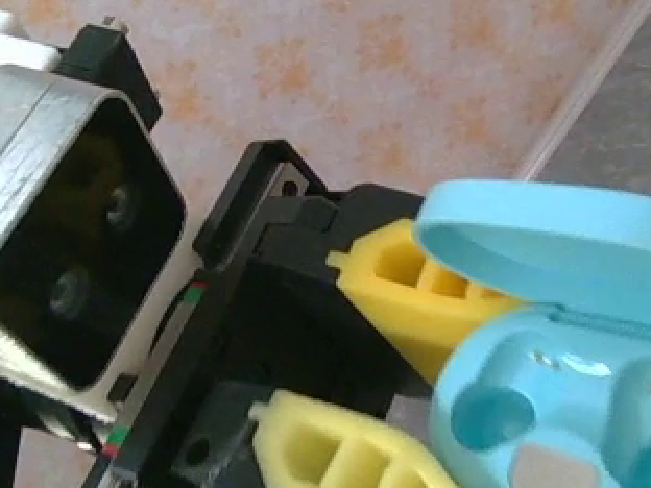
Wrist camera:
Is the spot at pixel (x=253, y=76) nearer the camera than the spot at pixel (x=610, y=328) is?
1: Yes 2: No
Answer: 2
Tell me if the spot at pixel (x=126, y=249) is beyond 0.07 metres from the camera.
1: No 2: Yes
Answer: 2
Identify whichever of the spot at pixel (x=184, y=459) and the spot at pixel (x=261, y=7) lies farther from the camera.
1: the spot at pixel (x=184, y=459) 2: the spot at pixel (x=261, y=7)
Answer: 2
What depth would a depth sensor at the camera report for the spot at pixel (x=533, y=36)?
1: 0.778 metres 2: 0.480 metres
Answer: 1
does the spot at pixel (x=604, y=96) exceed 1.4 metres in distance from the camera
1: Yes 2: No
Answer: 2
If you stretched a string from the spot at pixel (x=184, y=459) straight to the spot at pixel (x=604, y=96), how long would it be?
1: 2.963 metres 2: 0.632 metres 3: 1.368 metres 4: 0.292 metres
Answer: 2
